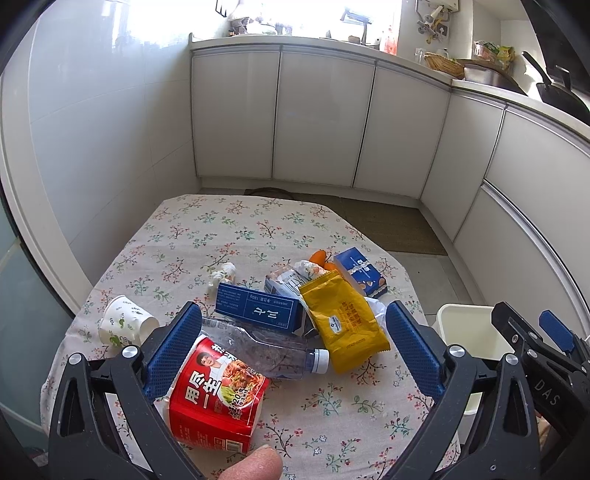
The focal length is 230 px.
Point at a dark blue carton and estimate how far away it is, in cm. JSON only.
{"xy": [258, 308], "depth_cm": 26.1}
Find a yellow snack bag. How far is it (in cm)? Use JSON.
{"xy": [343, 321], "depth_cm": 27.3}
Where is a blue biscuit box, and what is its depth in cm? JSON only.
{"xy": [361, 271], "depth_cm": 38.5}
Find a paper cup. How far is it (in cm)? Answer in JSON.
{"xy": [124, 321], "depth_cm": 22.9}
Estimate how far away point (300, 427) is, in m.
0.204
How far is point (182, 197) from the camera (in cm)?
55.8
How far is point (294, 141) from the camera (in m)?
0.953
